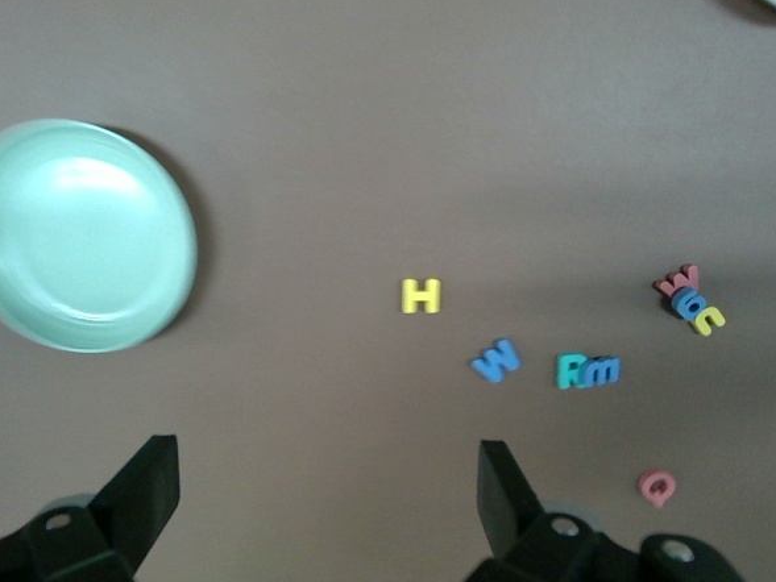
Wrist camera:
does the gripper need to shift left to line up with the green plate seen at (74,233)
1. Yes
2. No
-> 1
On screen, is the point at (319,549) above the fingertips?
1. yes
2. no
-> 2
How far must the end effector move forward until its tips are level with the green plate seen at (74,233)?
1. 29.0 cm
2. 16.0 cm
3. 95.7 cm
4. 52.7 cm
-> 1
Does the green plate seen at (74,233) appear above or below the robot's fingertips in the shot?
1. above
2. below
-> 1
